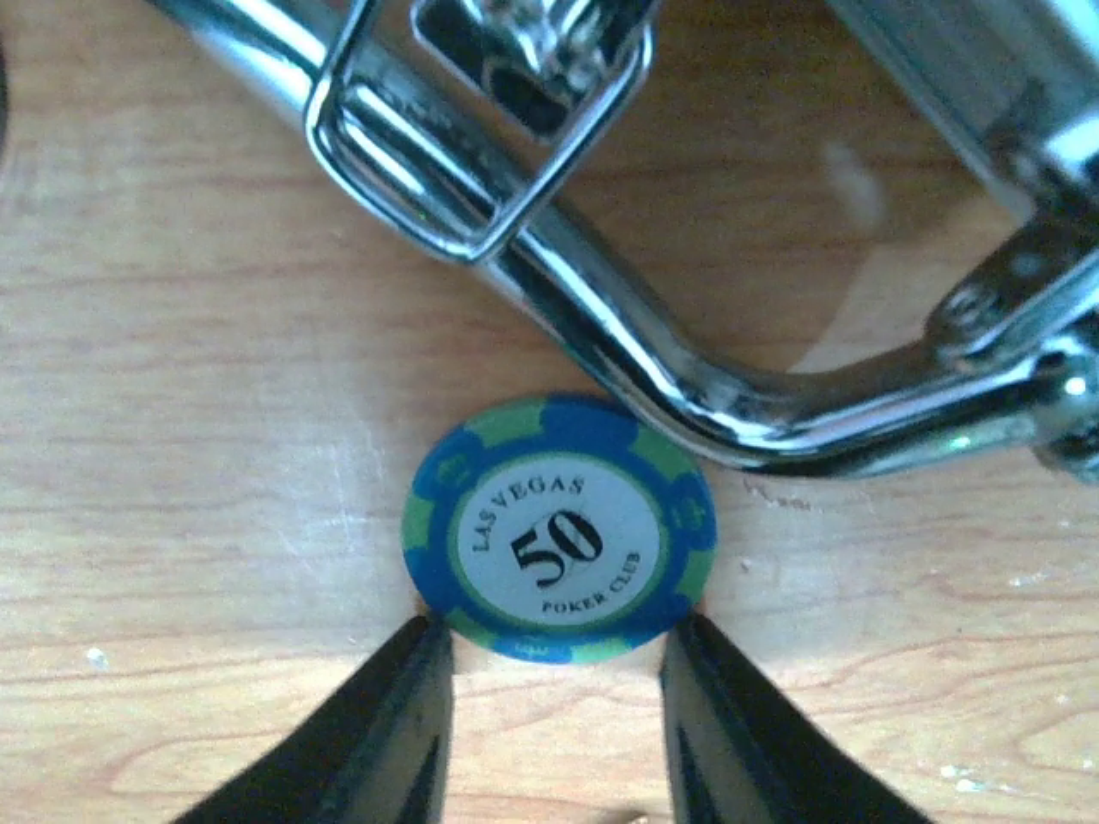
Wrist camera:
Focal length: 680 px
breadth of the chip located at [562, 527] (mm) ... 38
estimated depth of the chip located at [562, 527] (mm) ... 81
